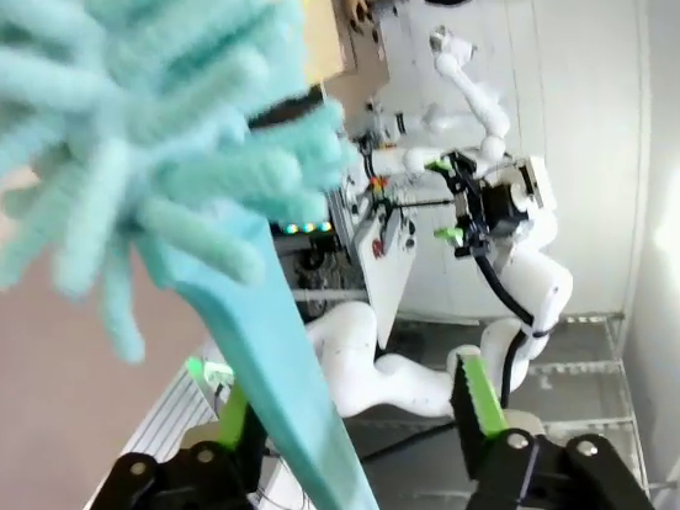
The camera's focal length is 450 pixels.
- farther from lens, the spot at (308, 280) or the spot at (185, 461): the spot at (308, 280)
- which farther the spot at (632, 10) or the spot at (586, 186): the spot at (586, 186)
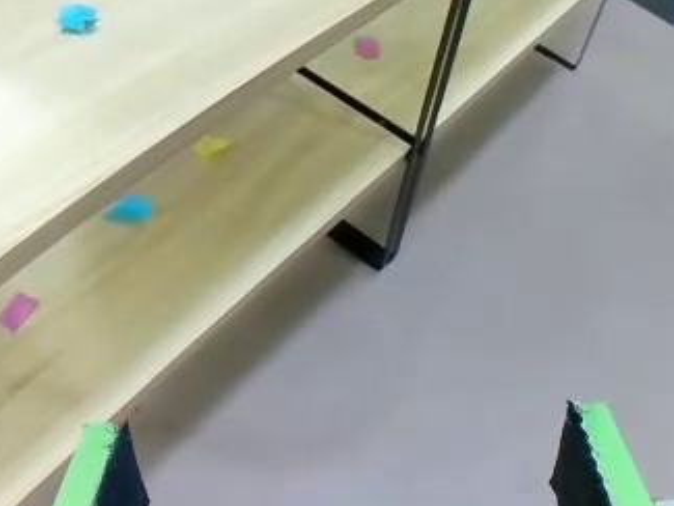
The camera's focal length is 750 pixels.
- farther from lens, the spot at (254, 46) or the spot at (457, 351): the spot at (457, 351)
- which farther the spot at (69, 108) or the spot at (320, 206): the spot at (320, 206)
